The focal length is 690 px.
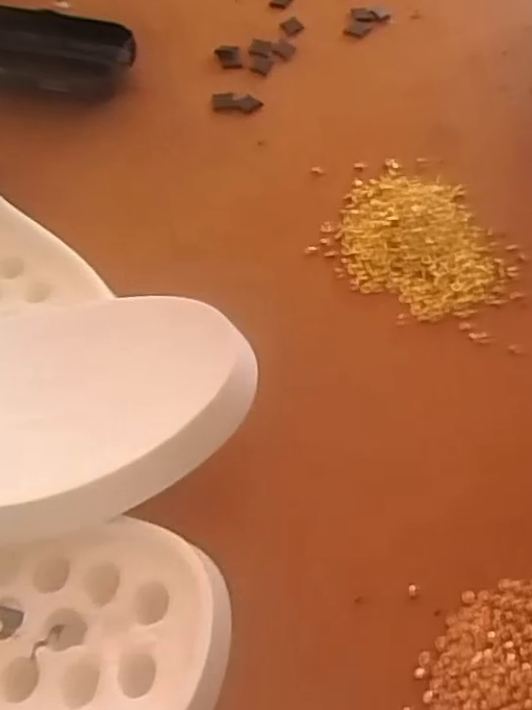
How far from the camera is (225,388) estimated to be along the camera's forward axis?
0.232 metres

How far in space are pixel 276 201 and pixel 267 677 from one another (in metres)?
0.214

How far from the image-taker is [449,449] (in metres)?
0.293

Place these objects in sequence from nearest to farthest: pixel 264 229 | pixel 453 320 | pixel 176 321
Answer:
pixel 176 321 → pixel 453 320 → pixel 264 229

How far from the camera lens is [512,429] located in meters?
0.296

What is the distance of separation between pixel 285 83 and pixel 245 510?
24.2 cm

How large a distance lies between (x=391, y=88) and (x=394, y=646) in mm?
290

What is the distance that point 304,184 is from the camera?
361 mm

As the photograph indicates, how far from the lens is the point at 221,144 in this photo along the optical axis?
0.376m

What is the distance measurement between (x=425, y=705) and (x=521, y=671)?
0.035 metres

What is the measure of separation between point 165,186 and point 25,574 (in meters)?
0.198

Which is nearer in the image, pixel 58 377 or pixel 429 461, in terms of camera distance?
pixel 58 377

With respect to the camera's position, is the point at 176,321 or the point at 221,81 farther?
the point at 221,81

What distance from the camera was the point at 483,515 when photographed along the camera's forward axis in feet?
0.927

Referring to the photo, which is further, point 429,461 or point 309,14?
point 309,14

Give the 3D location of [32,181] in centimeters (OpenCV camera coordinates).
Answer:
(-12.0, -9.0, 36.0)

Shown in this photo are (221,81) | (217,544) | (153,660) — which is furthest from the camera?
(221,81)

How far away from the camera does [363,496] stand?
287mm

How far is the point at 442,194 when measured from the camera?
348 millimetres

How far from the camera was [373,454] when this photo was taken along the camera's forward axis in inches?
11.53

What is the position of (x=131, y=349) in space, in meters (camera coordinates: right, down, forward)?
(-0.047, -0.003, 0.252)

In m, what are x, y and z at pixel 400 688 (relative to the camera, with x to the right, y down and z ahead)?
(0.048, 0.116, 0.259)
